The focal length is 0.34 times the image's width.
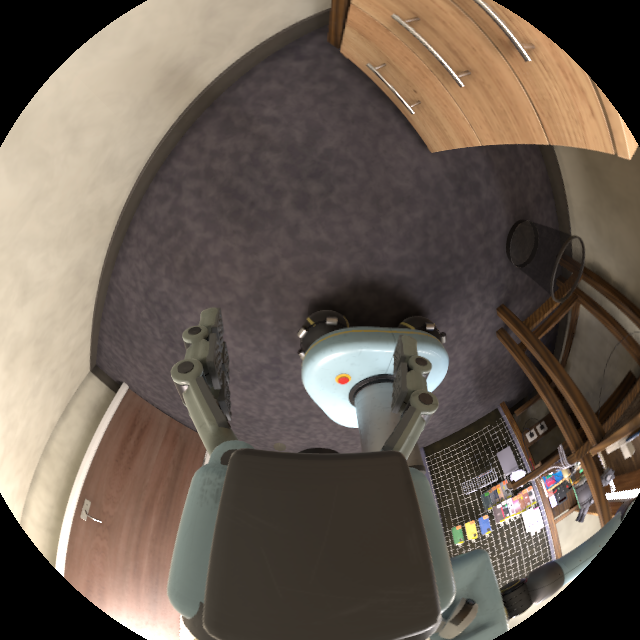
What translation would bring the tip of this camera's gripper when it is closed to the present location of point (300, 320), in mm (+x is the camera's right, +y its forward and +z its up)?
(-68, 686, 13)

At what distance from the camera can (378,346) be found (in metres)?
0.572

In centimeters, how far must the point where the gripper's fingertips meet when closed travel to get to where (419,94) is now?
58.5

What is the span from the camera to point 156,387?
1.114m

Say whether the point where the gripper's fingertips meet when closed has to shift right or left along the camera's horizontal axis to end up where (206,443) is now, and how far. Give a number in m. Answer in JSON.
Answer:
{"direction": "left", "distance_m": 0.031}

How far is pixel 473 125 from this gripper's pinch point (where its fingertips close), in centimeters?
50.5

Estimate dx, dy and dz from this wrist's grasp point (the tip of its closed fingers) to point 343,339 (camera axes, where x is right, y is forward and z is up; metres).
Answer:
(0.069, 0.442, -0.038)

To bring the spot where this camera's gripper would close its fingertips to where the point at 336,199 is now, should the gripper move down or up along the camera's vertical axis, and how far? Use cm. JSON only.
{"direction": "up", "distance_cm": 37.4}

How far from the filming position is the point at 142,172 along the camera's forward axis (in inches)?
16.07

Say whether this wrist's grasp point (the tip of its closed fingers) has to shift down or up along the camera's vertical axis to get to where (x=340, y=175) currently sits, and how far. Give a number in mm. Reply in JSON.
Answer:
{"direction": "up", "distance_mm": 437}

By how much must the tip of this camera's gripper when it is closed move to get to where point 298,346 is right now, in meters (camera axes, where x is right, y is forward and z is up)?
(-0.084, 0.760, -0.096)

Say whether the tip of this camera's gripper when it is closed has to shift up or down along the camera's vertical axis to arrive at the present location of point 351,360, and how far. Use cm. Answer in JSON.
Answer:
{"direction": "down", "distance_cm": 9.7}

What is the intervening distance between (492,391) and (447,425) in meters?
0.469

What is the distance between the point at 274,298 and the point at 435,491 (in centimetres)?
201.4

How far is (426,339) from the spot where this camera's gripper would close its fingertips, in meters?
0.560

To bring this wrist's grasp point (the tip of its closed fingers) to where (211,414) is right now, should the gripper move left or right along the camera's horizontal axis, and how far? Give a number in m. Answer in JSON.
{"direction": "left", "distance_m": 0.030}

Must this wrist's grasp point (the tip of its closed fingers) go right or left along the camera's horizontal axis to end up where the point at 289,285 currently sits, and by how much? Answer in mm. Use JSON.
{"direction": "left", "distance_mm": 100}

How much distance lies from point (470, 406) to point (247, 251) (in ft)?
5.790

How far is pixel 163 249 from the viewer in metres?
0.640

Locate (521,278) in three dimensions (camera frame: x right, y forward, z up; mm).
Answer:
(956, 715, 197)
